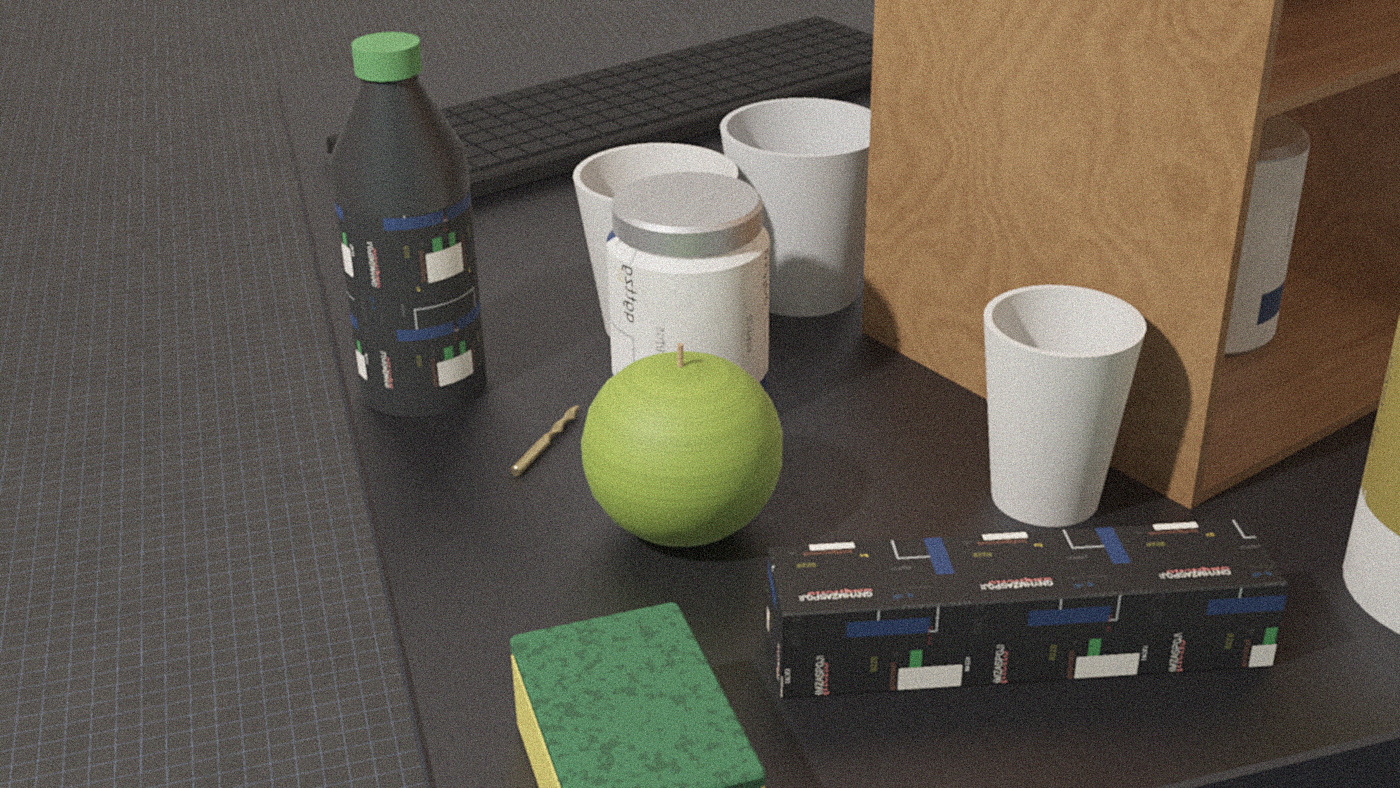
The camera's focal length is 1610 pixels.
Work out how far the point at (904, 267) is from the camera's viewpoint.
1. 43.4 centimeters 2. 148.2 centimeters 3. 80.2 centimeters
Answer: 3
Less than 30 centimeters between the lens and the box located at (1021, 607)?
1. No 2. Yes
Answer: 1
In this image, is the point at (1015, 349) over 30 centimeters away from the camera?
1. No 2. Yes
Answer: 2
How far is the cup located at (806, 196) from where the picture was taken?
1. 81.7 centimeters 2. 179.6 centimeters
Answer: 1
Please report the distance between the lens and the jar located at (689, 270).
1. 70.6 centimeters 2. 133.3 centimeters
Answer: 1
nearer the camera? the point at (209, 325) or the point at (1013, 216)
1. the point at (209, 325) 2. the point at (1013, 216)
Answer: 2
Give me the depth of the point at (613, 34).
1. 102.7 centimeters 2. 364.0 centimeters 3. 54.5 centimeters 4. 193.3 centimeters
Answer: 2
